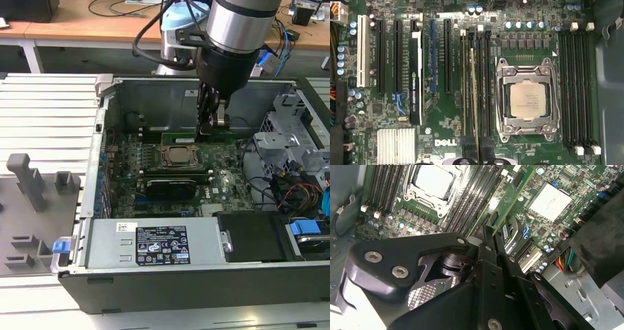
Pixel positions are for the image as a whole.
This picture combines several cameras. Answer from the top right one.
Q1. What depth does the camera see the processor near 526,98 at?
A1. 283 millimeters.

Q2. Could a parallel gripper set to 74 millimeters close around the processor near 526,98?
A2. Yes.

